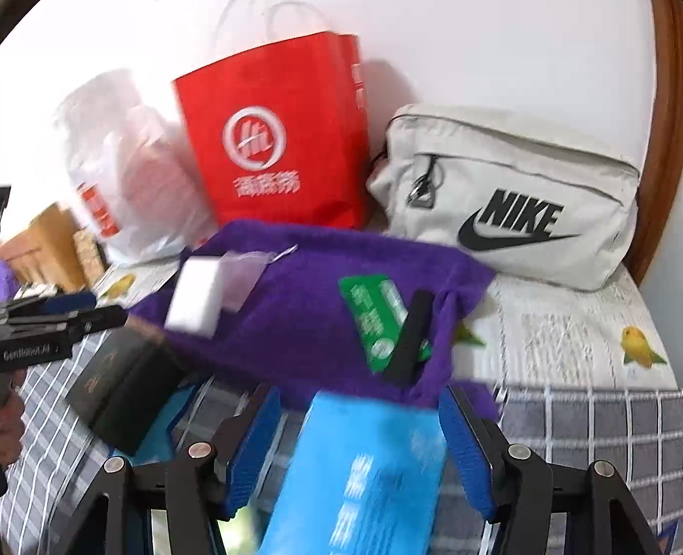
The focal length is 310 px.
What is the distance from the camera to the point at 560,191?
0.873 ft

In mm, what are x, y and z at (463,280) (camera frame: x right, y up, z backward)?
(120, -1, -290)

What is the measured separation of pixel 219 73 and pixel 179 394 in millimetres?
366

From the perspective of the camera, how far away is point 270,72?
0.291m

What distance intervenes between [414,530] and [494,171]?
322 millimetres

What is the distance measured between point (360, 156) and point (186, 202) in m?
0.272

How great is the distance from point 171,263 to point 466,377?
45.3 cm

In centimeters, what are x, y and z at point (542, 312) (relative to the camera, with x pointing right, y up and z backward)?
(21.4, -3.3, -27.9)

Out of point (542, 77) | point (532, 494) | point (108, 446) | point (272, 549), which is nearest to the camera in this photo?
point (532, 494)

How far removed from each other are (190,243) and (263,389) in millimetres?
419

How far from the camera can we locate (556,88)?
1.011 ft

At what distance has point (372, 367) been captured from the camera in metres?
0.248

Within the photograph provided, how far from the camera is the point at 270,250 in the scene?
413 mm

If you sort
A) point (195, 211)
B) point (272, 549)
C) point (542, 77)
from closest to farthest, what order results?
point (272, 549)
point (542, 77)
point (195, 211)

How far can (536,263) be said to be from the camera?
0.297m

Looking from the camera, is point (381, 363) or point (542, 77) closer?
point (381, 363)

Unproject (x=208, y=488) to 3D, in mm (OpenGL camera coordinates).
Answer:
(-35, -51, -59)

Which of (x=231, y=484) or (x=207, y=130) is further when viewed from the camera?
(x=207, y=130)

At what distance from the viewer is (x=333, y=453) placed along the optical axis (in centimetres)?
15.3

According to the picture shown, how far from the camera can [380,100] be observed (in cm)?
40.3

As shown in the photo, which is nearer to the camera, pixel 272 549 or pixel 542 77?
pixel 272 549

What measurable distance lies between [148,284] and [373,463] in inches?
17.08

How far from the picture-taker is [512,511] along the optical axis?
0.047 m
